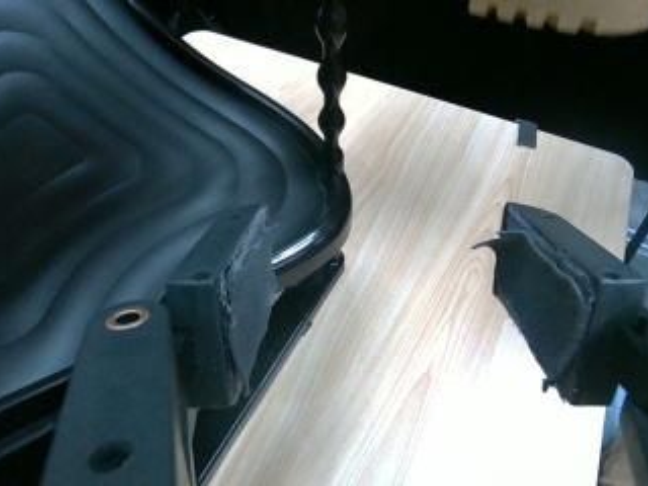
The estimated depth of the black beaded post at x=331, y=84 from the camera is 9 inches.
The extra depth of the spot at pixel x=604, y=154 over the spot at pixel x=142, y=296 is 9 inches.
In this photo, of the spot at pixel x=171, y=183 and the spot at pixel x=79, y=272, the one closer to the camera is the spot at pixel x=79, y=272.
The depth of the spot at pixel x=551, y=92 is 40 inches.
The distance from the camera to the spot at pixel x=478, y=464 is 11 inches.
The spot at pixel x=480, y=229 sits 15 inches from the camera.
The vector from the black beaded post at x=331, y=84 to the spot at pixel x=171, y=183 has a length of 4 inches.
